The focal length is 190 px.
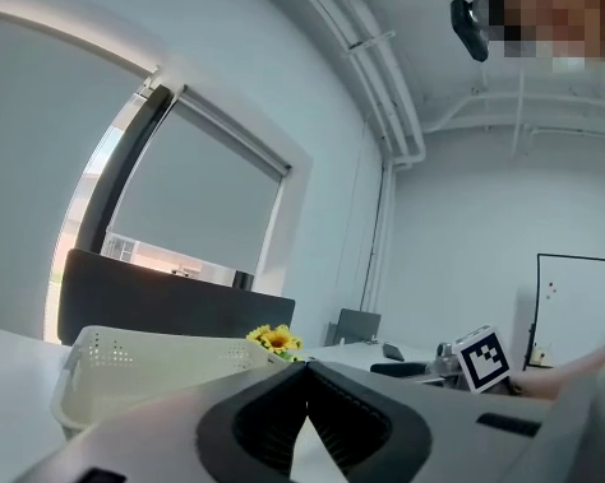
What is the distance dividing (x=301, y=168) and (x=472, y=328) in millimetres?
1898

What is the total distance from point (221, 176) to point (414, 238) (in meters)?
1.854

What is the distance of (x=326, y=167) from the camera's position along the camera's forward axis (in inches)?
46.38

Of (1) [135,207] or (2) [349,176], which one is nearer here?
(1) [135,207]

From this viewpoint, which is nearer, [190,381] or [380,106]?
[190,381]

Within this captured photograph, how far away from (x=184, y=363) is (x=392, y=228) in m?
2.141

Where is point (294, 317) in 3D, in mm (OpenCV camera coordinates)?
(-44, 395, 940)

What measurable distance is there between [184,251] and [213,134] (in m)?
0.558

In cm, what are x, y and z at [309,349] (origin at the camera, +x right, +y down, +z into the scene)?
(3.7, 56.9, 91.1)

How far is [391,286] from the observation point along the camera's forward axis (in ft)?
5.992

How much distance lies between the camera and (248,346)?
425 mm

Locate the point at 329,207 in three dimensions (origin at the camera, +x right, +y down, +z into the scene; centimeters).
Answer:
(17.0, -21.7, 120.2)

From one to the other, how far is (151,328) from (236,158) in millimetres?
827

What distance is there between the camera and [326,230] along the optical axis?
3.833 ft

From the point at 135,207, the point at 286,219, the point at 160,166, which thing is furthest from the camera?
the point at 286,219

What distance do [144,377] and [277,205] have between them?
98.7 cm

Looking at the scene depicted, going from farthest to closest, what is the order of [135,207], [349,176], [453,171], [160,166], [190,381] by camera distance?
[453,171], [349,176], [160,166], [135,207], [190,381]

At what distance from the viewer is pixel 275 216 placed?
109.0 cm

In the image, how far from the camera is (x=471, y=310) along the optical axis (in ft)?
4.310

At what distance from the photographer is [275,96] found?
0.873 meters

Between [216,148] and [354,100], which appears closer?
[216,148]

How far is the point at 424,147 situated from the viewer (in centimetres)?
181.2

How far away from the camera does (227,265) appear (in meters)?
0.884
